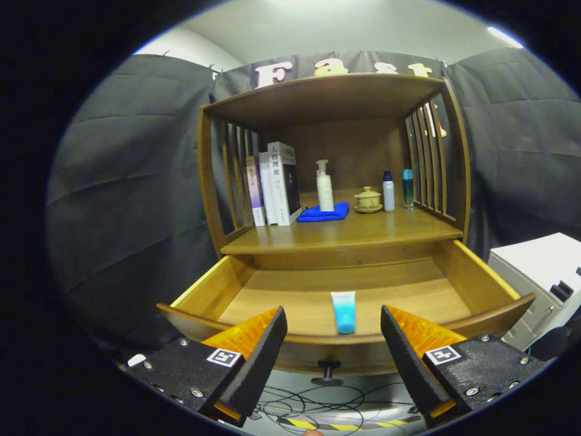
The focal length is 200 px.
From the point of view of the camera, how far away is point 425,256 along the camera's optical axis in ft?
1.287

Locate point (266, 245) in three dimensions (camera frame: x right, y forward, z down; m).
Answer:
(-0.052, 0.420, 0.066)

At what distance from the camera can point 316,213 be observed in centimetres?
56.5

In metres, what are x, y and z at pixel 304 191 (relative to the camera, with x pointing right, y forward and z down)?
(0.047, 0.707, -0.111)

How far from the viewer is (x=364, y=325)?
0.264 meters

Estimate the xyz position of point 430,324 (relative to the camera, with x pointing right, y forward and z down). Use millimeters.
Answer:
(82, 82, 77)

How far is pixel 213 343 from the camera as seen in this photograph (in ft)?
0.283

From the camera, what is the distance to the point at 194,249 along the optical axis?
0.986 m

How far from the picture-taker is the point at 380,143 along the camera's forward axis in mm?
587

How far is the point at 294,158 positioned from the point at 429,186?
45.3 centimetres

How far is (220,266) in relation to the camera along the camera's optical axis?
1.293 ft

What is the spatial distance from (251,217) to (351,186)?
0.358 metres

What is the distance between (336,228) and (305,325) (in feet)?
0.862

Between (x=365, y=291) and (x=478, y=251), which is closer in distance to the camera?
(x=365, y=291)

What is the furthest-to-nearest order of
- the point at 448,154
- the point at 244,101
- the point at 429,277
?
the point at 448,154 → the point at 244,101 → the point at 429,277

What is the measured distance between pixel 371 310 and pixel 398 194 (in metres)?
0.495

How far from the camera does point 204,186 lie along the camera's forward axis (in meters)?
0.399

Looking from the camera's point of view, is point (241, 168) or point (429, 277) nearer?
point (429, 277)

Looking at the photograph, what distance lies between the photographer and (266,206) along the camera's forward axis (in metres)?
0.586

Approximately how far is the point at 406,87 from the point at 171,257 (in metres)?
1.204

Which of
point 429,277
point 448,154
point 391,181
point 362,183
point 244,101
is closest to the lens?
point 429,277

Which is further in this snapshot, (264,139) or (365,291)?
(264,139)

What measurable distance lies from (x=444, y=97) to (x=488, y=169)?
86.7 cm
